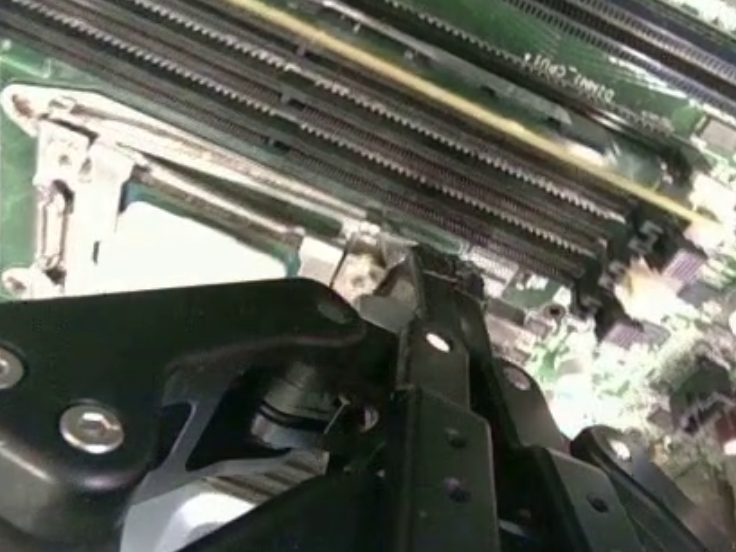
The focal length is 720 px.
Prompt: Estimate the camera's range to pixel column 81, row 49. Measure in centimetres. Roughly is fine. Digits only.
Response: 15

Prompt: Estimate the camera's range to pixel column 310, row 347. Measure in centimetres. Roughly is fine. Digits only.
Response: 10

Prompt: Estimate the camera's range to pixel column 556, row 536. Measure in centimetres. Roughly is fine. Digits only.
Response: 8

Prompt: Estimate the camera's range to pixel column 560, row 342. Measure in centimetres. Roughly is fine. Digits only.
Response: 17

Prompt: Estimate the camera's range to pixel column 634, row 121. Measure in centimetres. Roughly is fine. Digits only.
Response: 13

Prompt: Estimate the camera's range to pixel column 592, row 160. Measure in centimetres. Roughly is fine. Digits only.
Response: 13

